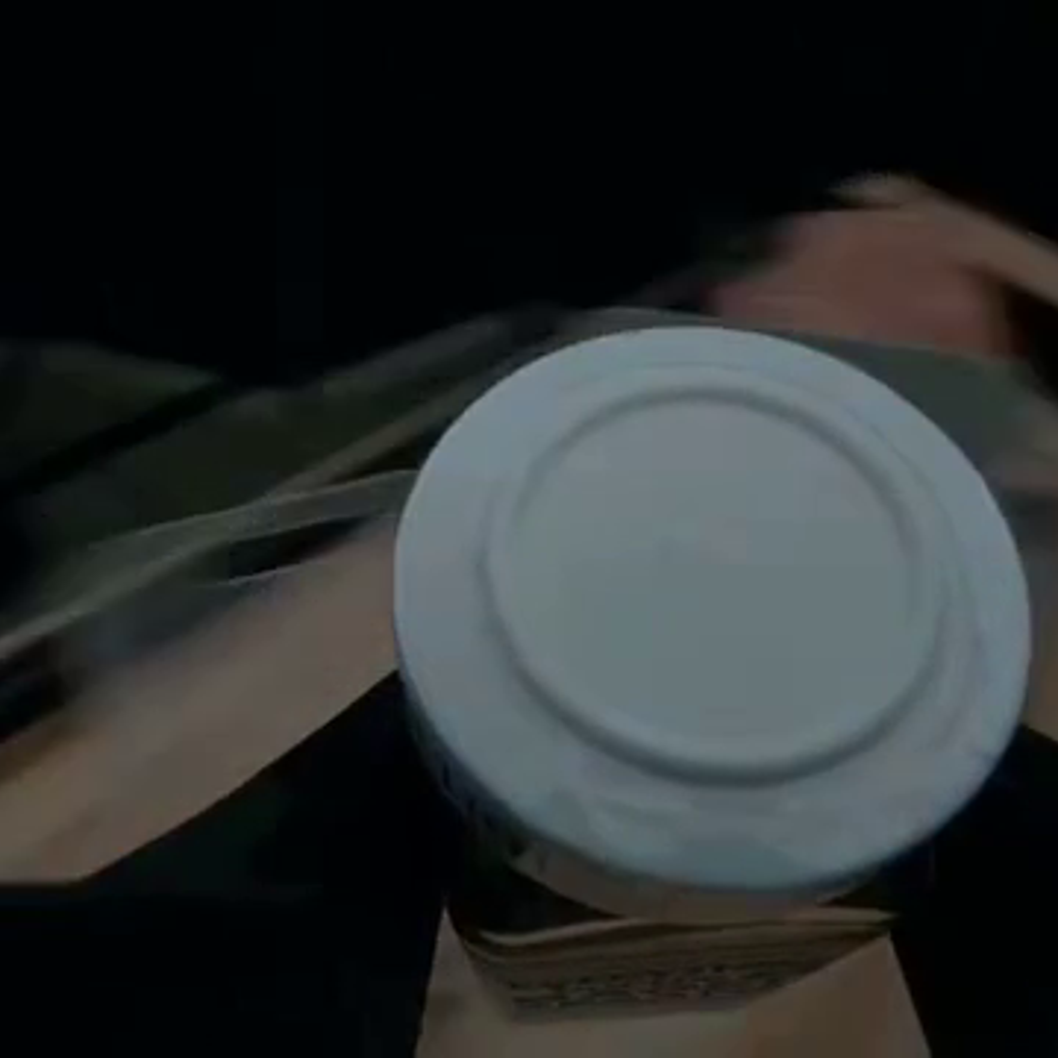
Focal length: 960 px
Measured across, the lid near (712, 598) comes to 4.7 cm.
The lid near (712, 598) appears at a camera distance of 6.9 cm.
